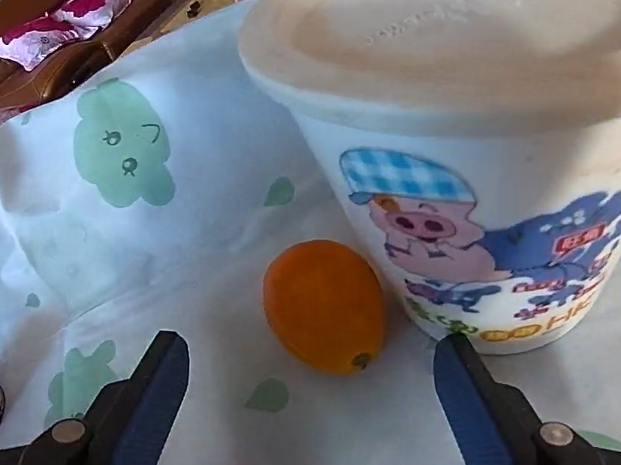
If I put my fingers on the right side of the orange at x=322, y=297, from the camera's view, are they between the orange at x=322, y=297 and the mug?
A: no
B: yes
B: yes

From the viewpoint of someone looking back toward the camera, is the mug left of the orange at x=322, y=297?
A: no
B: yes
B: yes

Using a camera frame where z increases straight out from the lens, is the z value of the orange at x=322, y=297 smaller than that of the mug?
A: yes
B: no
B: no

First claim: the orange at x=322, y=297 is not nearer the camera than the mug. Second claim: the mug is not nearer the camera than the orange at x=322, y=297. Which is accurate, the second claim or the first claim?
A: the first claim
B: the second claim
A: the first claim

